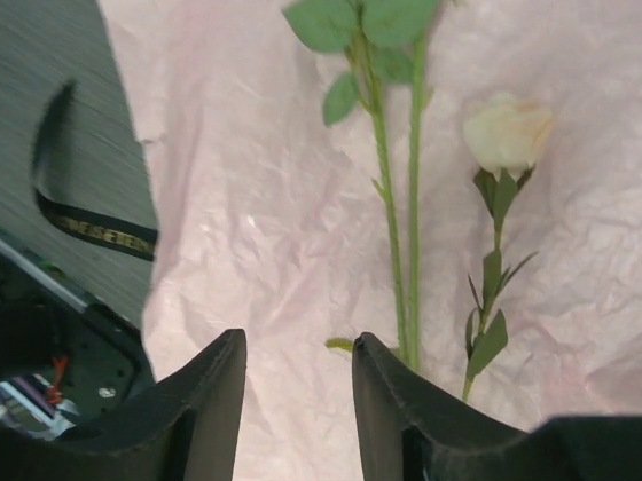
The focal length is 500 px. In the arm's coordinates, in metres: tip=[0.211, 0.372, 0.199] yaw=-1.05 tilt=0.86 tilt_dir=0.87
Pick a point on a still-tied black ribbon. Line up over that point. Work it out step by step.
Still-tied black ribbon: pixel (114, 234)
Going straight down, the gripper lands at: (400, 288)
Offset right in the picture ≈ -0.228 m
Offset up in the picture ≈ 0.034 m
Picture right, in the arm's axes = (cos(yaw), sin(yaw)) = (cos(-1.05), sin(-1.05)) = (0.498, -0.867)
Picture up, in the arm's axes = (-sin(yaw), cos(yaw)) = (0.867, 0.498)
Move = offset right · picture right + offset up · picture up = -0.228 · (0.498, -0.867) + 0.034 · (0.867, 0.498) = (-0.084, 0.215) m
New position = tip + move = (0.211, 0.372) + (-0.084, 0.215) = (0.127, 0.587) m
Distance to move = √((-0.084)² + 0.215²) = 0.231 m
Lined up to begin with (within 0.02 m)? 0.231 ≥ 0.02, so no
